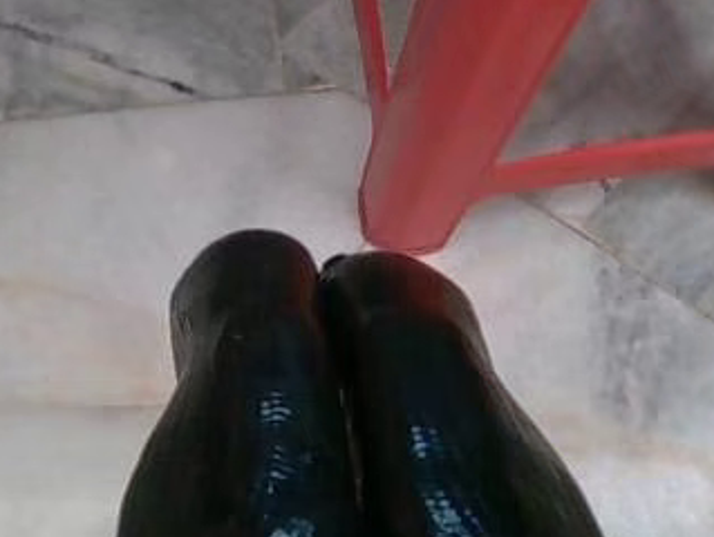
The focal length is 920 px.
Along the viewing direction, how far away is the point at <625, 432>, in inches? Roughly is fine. 28 inches
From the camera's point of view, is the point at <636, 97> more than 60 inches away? No
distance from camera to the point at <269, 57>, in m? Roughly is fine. 0.77 meters
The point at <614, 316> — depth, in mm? 723 millimeters
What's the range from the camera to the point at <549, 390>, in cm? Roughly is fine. 71 centimeters
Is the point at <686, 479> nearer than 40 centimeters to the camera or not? No
